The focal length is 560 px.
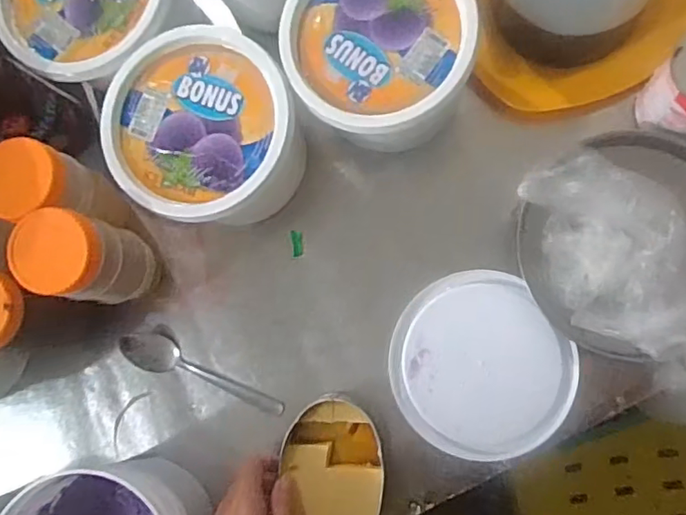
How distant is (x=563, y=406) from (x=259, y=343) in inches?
12.04

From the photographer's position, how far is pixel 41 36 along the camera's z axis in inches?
22.05

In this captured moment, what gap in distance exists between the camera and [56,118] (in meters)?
0.60

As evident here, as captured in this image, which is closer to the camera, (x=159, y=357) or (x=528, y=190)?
(x=528, y=190)

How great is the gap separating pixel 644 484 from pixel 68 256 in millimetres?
918

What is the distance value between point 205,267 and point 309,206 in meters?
0.13

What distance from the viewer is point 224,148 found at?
0.51 metres

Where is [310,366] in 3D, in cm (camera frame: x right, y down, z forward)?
(-3.2, 11.1, 57.0)

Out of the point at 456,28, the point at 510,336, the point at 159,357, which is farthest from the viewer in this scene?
the point at 159,357

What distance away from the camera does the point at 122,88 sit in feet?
1.74

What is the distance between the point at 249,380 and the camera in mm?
578

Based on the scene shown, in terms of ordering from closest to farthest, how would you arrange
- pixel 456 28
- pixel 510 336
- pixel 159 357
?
pixel 456 28 < pixel 510 336 < pixel 159 357

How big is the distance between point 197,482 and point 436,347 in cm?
27.5

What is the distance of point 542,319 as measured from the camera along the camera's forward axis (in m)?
0.52

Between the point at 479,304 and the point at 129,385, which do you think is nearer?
the point at 479,304

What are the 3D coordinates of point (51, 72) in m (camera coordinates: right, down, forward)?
(-0.273, -0.174, 0.548)

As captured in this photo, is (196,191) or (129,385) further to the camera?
(129,385)

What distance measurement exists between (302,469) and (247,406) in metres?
0.09

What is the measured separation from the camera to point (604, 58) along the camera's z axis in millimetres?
543

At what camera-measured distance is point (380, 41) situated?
49.1 centimetres

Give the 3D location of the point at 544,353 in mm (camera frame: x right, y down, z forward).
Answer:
(192, 92, 517)

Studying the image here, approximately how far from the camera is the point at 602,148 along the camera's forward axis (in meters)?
0.51

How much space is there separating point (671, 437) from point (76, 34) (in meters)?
1.00
